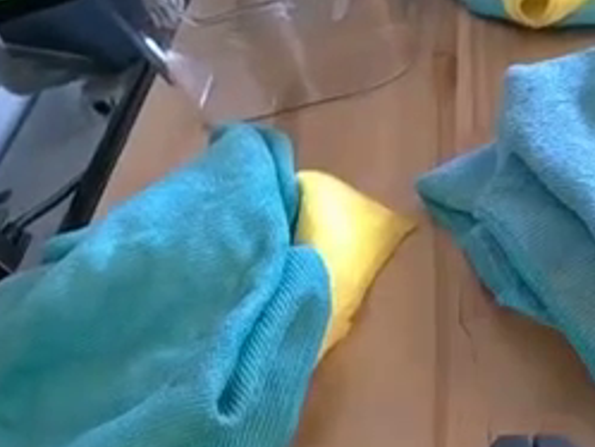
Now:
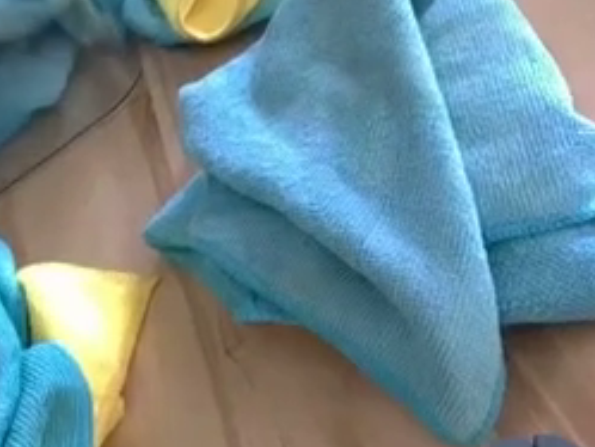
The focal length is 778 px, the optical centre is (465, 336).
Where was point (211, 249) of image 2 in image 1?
[495, 225]
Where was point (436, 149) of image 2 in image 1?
out of view
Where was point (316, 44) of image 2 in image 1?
out of view
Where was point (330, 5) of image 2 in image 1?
out of view
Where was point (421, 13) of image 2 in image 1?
out of view
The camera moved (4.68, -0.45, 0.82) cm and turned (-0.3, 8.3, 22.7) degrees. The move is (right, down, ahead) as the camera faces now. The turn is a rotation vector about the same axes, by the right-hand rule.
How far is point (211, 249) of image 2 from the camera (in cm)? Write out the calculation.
Same point in image 1: (495, 225)
Lens distortion: small
Without the rotation = (495, 225) rotated by (0.3, -8.3, -22.7) degrees = (338, 239)
Shift in x = 338 - 211 = 127 px
Pixels from centre = 338 - 465 = -127 px
Depth = (focal length * move right - pixels from centre * move ahead) / shift = (778 * 4.68 - (-127) * 0.82) / 127 = (3641.04 - (-104.14)) / 127 = 3745.18 / 127 = 29.5 cm
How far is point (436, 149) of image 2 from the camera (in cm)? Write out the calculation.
Same point in image 1: out of view, so can't triangulate
Depth ≈ 25.3 cm
